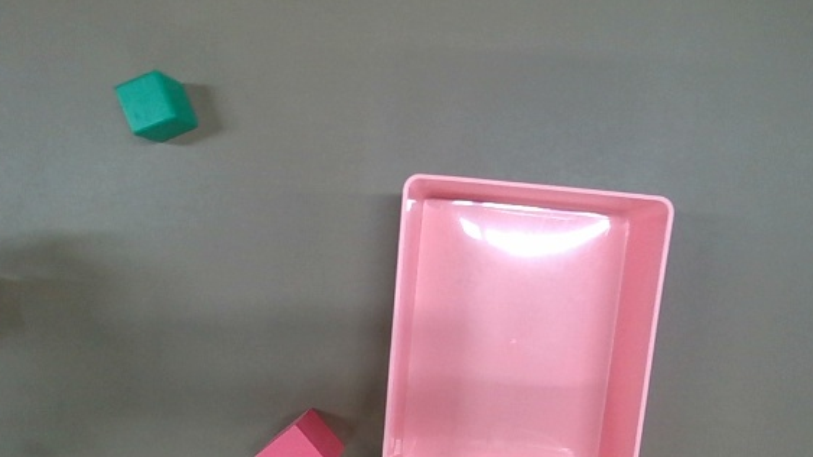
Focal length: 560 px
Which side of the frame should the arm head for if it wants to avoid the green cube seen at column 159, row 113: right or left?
right
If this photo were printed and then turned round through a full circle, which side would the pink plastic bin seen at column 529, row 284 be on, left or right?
right
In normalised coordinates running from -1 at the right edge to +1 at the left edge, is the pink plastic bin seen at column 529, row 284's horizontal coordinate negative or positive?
negative
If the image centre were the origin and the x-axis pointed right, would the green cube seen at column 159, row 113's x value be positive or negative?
negative
